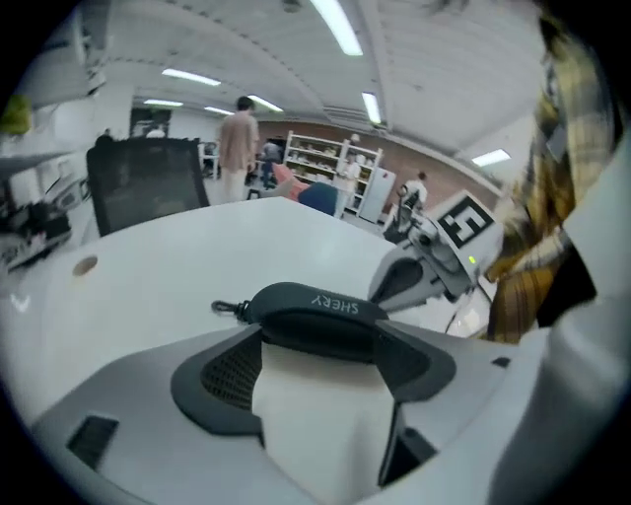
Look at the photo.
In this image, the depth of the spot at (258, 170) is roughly 505 centimeters.
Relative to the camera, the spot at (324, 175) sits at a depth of 443 centimeters.
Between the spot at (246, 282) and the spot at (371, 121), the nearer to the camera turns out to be the spot at (246, 282).
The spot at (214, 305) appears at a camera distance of 16 centimeters.
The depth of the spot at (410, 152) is 342 centimeters.
